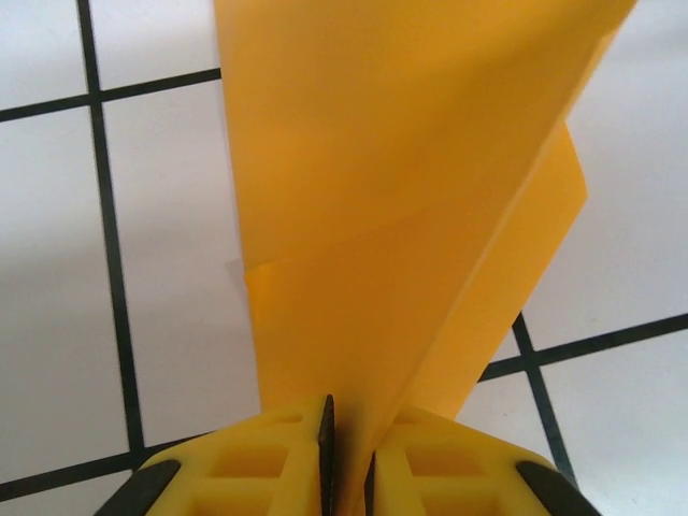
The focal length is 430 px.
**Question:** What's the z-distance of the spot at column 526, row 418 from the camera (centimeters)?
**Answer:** Close to 10.5 centimeters.

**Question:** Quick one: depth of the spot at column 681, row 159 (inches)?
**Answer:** Looks like 4.8 inches.

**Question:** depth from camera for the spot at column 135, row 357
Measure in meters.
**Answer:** 0.107 meters, roughly.

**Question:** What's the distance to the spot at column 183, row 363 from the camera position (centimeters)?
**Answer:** Estimated at 10.7 centimeters.

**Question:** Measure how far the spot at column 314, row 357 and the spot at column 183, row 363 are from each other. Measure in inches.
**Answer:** Around 1.3 inches, point to point.

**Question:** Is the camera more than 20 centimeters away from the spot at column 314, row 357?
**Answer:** No

